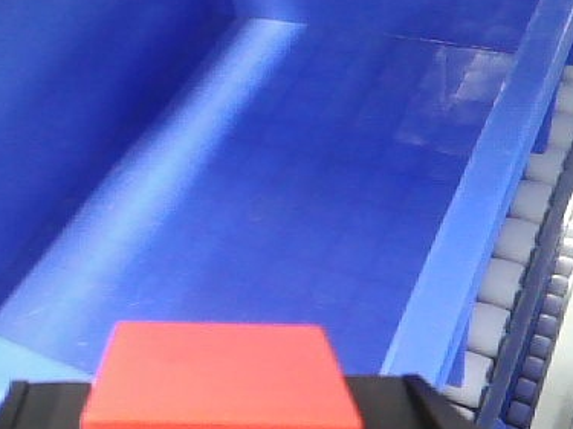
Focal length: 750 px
Please tell me whether the roller conveyor track at (x=556, y=234) or the point at (x=124, y=367) is farther from the camera. the roller conveyor track at (x=556, y=234)
Compare the depth of the point at (x=514, y=313) and the empty blue bin at (x=289, y=112). Which is farther? the empty blue bin at (x=289, y=112)
Need depth of the point at (x=514, y=93) from the camera. In cm, please. roughly 32.9 cm
Depth comparison between the point at (x=197, y=397) and the point at (x=572, y=130): which is farther? the point at (x=572, y=130)
How much distance separates the camera from the point at (x=23, y=393)? In cm, please. roughly 10.2 cm
Need depth of the point at (x=17, y=209) from the camera. In cm, please. roughly 52.7 cm
